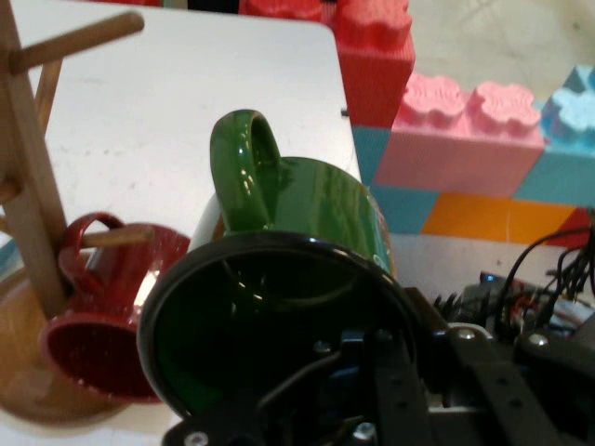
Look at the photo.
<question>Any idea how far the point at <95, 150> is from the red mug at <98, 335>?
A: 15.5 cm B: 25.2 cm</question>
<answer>B</answer>
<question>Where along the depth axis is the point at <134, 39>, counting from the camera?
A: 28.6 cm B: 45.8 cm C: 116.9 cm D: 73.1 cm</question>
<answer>D</answer>
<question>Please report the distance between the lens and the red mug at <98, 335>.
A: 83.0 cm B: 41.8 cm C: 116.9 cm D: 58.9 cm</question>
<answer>B</answer>
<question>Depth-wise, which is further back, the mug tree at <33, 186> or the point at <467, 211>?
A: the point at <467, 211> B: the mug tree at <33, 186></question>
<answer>A</answer>
